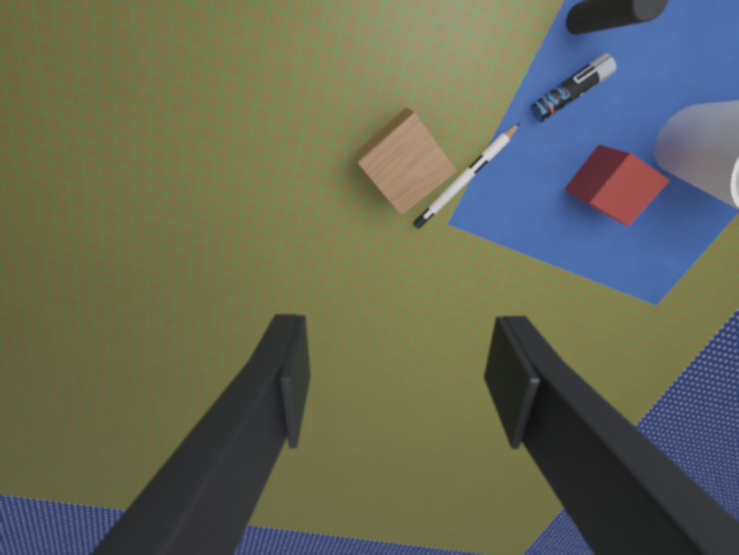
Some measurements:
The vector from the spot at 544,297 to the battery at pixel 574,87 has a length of 21.6 centimetres.
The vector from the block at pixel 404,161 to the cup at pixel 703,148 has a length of 23.2 centimetres.
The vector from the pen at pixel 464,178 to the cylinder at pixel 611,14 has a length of 14.8 centimetres.
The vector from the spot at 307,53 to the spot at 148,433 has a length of 50.5 centimetres.
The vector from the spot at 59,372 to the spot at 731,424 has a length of 265.6 centimetres.
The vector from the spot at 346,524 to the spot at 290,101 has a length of 63.8 centimetres.
